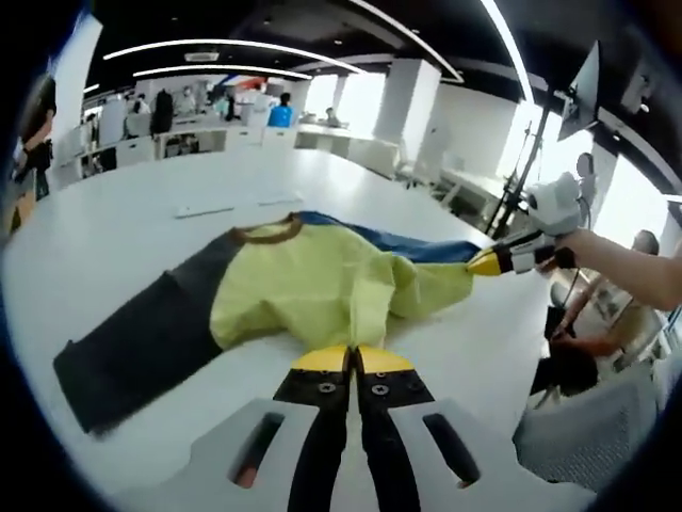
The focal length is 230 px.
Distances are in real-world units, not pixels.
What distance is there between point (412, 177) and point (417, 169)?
0.29 metres

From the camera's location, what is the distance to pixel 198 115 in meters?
3.66

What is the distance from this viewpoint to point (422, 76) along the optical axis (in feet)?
9.68

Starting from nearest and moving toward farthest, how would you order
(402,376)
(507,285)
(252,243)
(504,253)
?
(402,376)
(504,253)
(252,243)
(507,285)

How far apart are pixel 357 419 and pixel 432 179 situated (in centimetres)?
340.6

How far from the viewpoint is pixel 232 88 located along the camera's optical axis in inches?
152.31

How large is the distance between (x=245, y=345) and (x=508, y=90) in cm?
505.6

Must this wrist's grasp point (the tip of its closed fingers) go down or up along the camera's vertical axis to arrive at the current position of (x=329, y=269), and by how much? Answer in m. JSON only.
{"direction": "up", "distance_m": 0.028}

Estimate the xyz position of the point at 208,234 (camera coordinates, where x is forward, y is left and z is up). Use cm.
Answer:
(32.2, 23.5, 3.1)

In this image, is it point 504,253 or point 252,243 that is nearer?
point 504,253

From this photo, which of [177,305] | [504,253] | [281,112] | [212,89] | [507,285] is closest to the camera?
[177,305]

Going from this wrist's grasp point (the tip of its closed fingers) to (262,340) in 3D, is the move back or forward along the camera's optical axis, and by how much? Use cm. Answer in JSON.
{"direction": "forward", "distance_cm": 7.7}

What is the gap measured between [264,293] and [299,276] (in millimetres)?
55

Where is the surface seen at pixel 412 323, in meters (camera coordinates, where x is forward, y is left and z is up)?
(0.262, -0.077, -0.087)

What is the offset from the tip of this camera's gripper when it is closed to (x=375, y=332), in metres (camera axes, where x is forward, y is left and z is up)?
(0.015, -0.019, -0.001)

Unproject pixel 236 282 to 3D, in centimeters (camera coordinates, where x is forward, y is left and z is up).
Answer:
(25.3, 14.1, -3.6)

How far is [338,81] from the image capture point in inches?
182.53

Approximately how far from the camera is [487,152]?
11.054 ft

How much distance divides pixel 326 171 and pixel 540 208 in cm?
68.2

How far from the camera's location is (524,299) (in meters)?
0.36

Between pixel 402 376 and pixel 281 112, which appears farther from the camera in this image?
pixel 281 112

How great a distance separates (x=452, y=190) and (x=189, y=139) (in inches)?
178.52

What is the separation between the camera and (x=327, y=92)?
16.235 feet

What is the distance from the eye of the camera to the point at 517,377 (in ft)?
0.66

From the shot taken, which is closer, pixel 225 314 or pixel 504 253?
pixel 225 314

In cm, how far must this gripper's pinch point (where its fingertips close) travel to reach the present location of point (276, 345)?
11.2

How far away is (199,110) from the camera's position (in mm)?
3720
